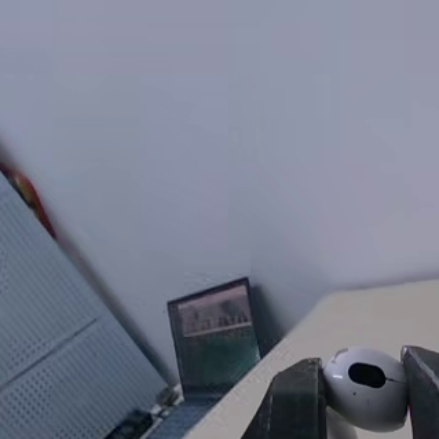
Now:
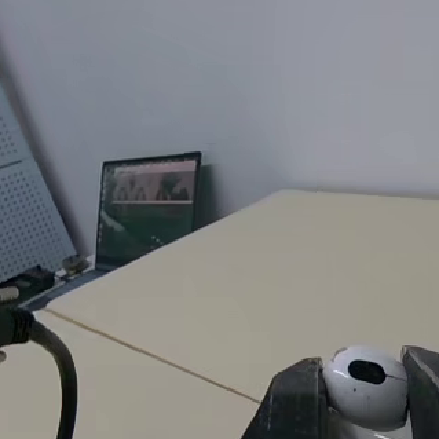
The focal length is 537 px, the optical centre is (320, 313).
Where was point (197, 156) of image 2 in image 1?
[245, 281]
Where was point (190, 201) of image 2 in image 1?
[250, 322]
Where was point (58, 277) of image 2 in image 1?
[155, 415]
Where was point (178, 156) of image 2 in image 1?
[228, 284]
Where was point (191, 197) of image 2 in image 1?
[250, 318]
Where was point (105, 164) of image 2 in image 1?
[169, 304]
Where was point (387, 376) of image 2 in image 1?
on the gripper
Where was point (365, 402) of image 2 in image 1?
moved
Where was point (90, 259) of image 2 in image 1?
[178, 389]
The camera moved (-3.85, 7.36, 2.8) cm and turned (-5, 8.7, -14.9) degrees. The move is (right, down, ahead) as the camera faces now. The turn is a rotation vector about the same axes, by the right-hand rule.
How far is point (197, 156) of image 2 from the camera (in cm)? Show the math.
Same point in image 1: (245, 281)
Lens distortion: small
Without the rotation = (245, 281) rotated by (5, -8.7, 14.9) degrees = (177, 202)
Parallax in y = 202 - 156 = 46 px
Pixels from centre = 202 - 313 = -111 px
Depth = (focal length × move down - pixels from centre × move ahead) / parallax = (537 × 7.36 - (-111) × 2.8) / 46 = (3952.32 - (-310.8)) / 46 = 4263.12 / 46 = 92.7 cm
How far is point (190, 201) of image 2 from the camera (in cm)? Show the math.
Same point in image 1: (250, 322)
Lens distortion: small
Without the rotation = (250, 322) rotated by (5, -8.7, 14.9) degrees = (171, 245)
Parallax in y = 245 - 201 = 44 px
Pixels from centre = 245 - 313 = -68 px
Depth = (focal length × move down - pixels from centre × move ahead) / parallax = (537 × 7.36 - (-68) × 2.8) / 44 = (3952.32 - (-190.4)) / 44 = 4142.72 / 44 = 94.2 cm
